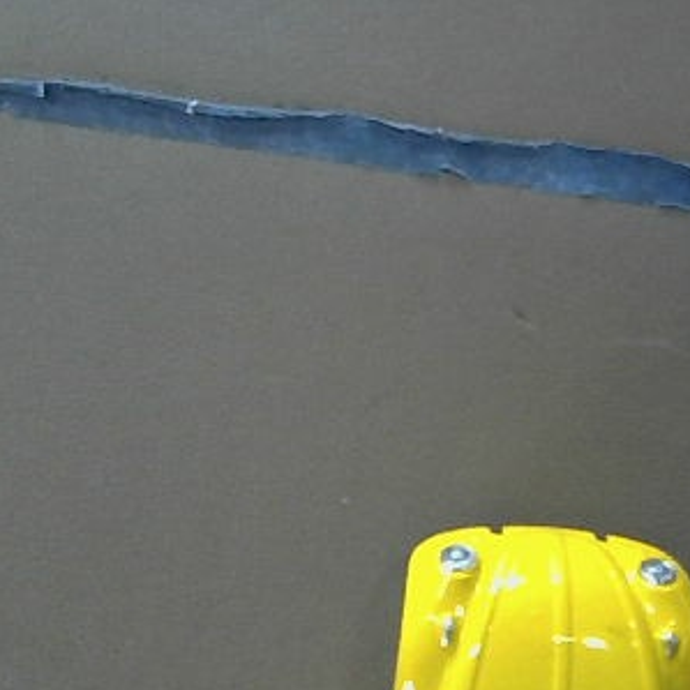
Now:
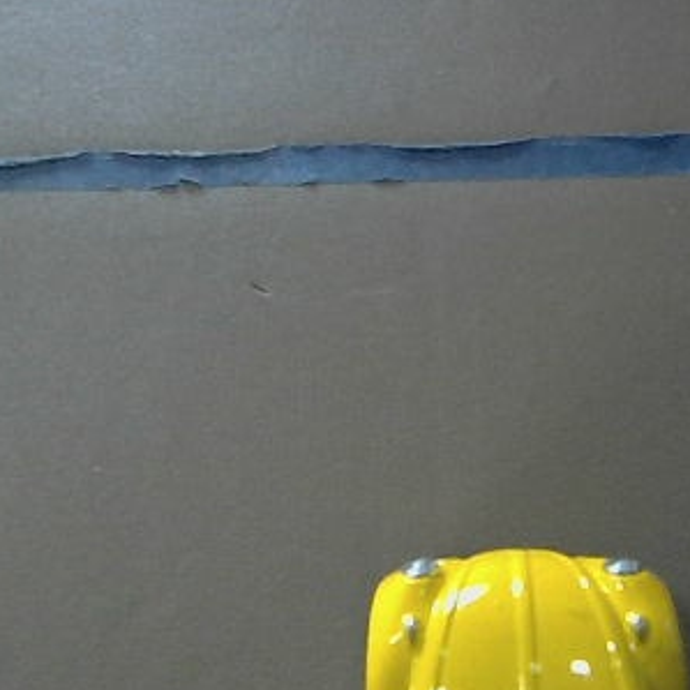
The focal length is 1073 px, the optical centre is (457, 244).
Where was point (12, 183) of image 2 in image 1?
[251, 139]
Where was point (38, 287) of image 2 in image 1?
[281, 277]
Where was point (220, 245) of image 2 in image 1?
[483, 258]
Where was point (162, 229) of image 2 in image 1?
[420, 227]
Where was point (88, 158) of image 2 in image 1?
[340, 121]
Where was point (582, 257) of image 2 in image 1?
out of view
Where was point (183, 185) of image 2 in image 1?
[445, 176]
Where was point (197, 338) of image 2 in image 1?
[454, 366]
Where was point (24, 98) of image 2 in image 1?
[263, 25]
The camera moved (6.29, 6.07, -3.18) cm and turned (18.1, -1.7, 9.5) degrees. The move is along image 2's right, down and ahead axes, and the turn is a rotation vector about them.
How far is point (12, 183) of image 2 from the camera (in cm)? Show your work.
Match in image 1: (251, 139)
Lens distortion: small
Corrected for the turn = (251, 139) rotated by (-18.1, 1.7, -9.5) degrees = (293, 514)
Parallax in y = 514 - 183 = 331 px
Pixels from centre = 514 - 244 = 270 px
Depth = (focal length * move down - pixels from centre * move ahead) / parallax = (1073 * 6.07 - 270 * (-3.18)) / 331 = (6513.11 - (-858.6)) / 331 = 7371.71 / 331 = 22.3 cm
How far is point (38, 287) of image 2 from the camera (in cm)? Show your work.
Match in image 1: (281, 277)
Lens distortion: small
Corrected for the turn = (281, 277) rotated by (-18.1, 1.7, -9.5) degrees = (341, 658)
Parallax in y = 658 - 287 = 371 px
Pixels from centre = 658 - 244 = 414 px
Depth = (focal length * move down - pixels from centre * move ahead) / parallax = (1073 * 6.07 - 414 * (-3.18)) / 371 = (6513.11 - (-1316.52)) / 371 = 7829.63 / 371 = 21.1 cm
